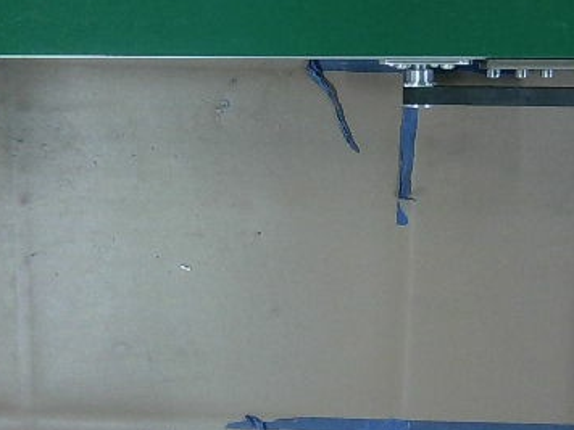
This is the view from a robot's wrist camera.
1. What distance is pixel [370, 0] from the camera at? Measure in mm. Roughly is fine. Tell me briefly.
Close to 384mm.
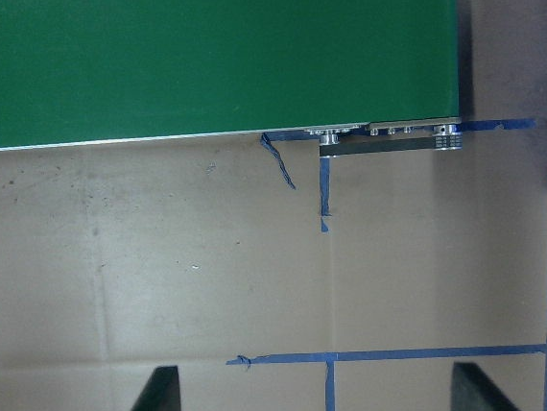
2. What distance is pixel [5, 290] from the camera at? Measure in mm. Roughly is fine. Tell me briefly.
Close to 486mm.
